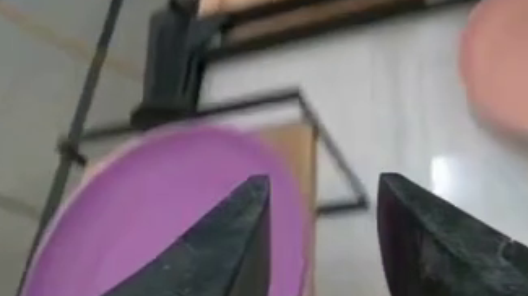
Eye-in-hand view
Operator: If this photo were rotated a quarter turn clockwise, which part would the purple plate at pixel (166,181) end up in, top or bottom?
Robot: Top
Operator: With the least rotation, the arm should get the purple plate at pixel (166,181) off the edge of the image. Should the camera yaw right or left?
Robot: Right
